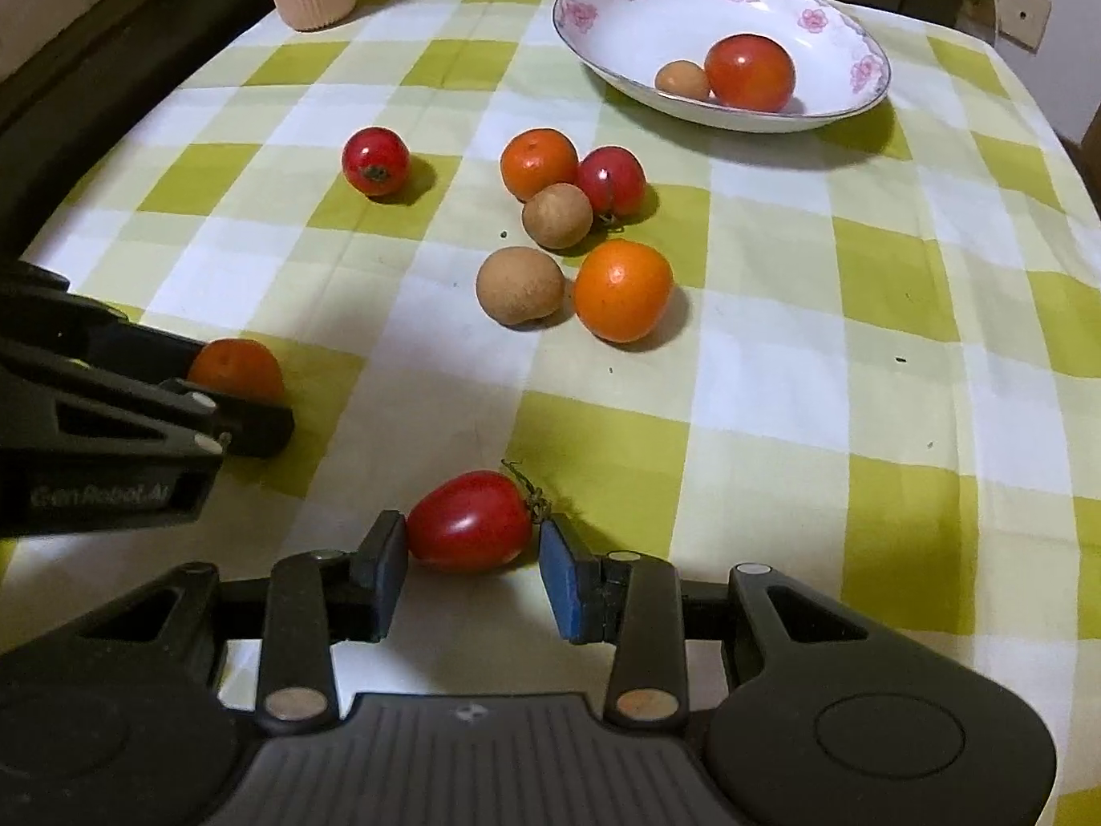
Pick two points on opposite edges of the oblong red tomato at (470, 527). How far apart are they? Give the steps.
Actual size ≈ 2.4 cm
Edges: (465, 473), (475, 574)
Apparent size = √((475 - 465)² + (574 - 473)²) = 101 px
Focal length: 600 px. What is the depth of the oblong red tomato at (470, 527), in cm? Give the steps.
Distance from the camera = focal length · actual size / apparent size = 600 · 2.4 / 101 = 14.3 cm
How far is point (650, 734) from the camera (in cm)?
5.2
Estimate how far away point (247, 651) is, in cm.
15.6
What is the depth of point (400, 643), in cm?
15.5
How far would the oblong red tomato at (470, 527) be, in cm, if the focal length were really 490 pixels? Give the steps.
Distance from the camera = focal length · actual size / apparent size = 490 · 2.4 / 101 = 11.6 cm
